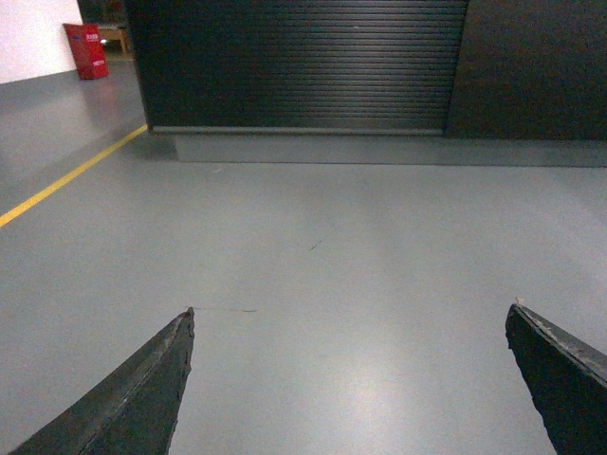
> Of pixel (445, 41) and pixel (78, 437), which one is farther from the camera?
Pixel (445, 41).
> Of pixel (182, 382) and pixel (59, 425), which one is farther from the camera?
Pixel (182, 382).
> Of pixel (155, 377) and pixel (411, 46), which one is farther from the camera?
Pixel (411, 46).
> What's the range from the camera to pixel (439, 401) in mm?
Approx. 740mm.
